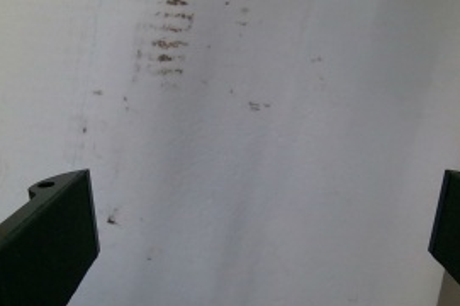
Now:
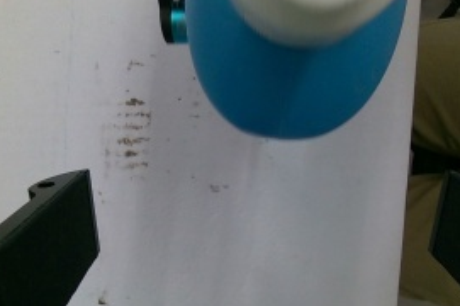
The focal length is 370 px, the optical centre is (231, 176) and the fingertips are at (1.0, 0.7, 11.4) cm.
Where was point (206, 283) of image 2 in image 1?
[230, 212]
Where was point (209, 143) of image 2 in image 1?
[254, 55]
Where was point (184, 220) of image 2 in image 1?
[215, 138]
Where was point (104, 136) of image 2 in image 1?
[138, 36]
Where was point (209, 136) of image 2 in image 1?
[255, 48]
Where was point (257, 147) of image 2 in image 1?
[307, 65]
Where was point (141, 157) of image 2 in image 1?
[176, 63]
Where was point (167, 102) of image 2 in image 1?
[213, 6]
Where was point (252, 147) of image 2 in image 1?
[302, 64]
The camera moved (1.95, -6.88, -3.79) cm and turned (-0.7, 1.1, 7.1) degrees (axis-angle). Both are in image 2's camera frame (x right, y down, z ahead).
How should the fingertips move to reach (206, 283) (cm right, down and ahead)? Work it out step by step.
In image 1: (230, 212)
Lens distortion: small
Without the rotation = (230, 212) rotated by (0.7, -1.1, -7.1) degrees = (227, 208)
Parallax in y = 208 − 283 = -75 px
Pixels from centre = 208 − 176 = 32 px
Depth = (focal length × move down − pixels from centre × move ahead) / parallax = (370 × (-6.88) − 32 × (-3.79)) / (-75) = (-2545.6 − (-121.28)) / (-75) = -2424.32 / (-75) = 32.3 cm
Right of the camera = (x − centre x) × depth / focal length = (206 − 231) × 32.3 / 370 = -2.2 cm
Down from the camera = (y − centre y) × depth / focal length = (283 − 176) × 32.3 / 370 = 9.3 cm
From the fingertips = (right, down, depth) − fingertips = (-2.2, 9.3, 32.3) − (1.0, 0.7, 11.4) = (-3.2, 8.6, 20.9) cm
Between the fingers? no
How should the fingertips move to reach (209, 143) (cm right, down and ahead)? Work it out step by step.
In image 1: (254, 55)
Lens distortion: small
Without the rotation = (254, 55) rotated by (0.7, -1.1, -7.1) degrees = (232, 49)
Parallax in y = 49 − 143 = -94 px
Pixels from centre = 49 − 176 = -127 px
Depth = (focal length × move down − pixels from centre × move ahead) / parallax = (370 × (-6.88) − (-127) × (-3.79)) / (-94) = (-2545.6 − 481.33) / (-94) = -3026.93 / (-94) = 32.2 cm
Right of the camera = (x − centre x) × depth / focal length = (209 − 231) × 32.2 / 370 = -1.9 cm
Down from the camera = (y − centre y) × depth / focal length = (143 − 176) × 32.2 / 370 = -2.9 cm
From the fingertips = (right, down, depth) − fingertips = (-1.9, -2.9, 32.2) − (1.0, 0.7, 11.4) = (-2.9, -3.6, 20.8) cm
Between the fingers? no
